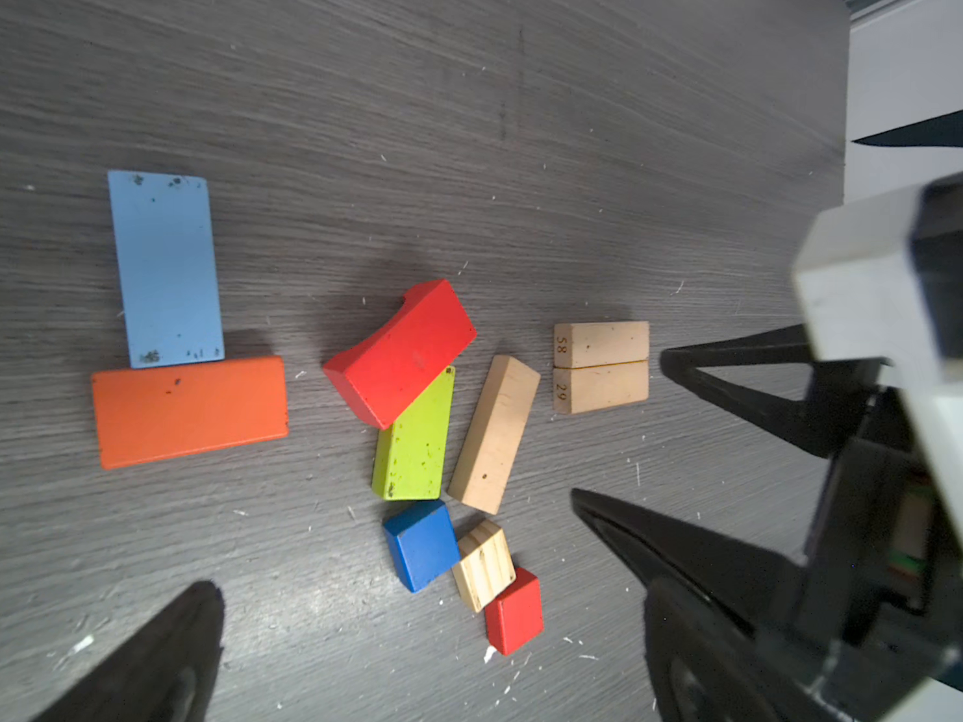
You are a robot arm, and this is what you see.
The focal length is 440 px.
A speaker who always confuses left and right asks for 'the left one' of the light blue plank at column 163, row 228 and the red block at column 384, row 371 in this picture. Which do they actually want, the red block at column 384, row 371 or the light blue plank at column 163, row 228?
Options: the light blue plank | the red block
-> the red block
Once the picture is rotated 180 degrees, which would have the smaller top-origin y pixel value, the red block at column 384, row 371 or the light blue plank at column 163, row 228?
Options: the light blue plank | the red block
-> the red block
Suppose something hits the light blue plank at column 163, row 228 on the side opposite the red block at column 384, row 371. Does the light blue plank at column 163, row 228 move left or right in the image?
Options: right | left
-> right
If a waterline drawn on the image rose steadily from its bottom edge, which of the lime green plank at column 410, row 455 or the light blue plank at column 163, row 228 would it reach first?
Options: the light blue plank | the lime green plank
-> the lime green plank
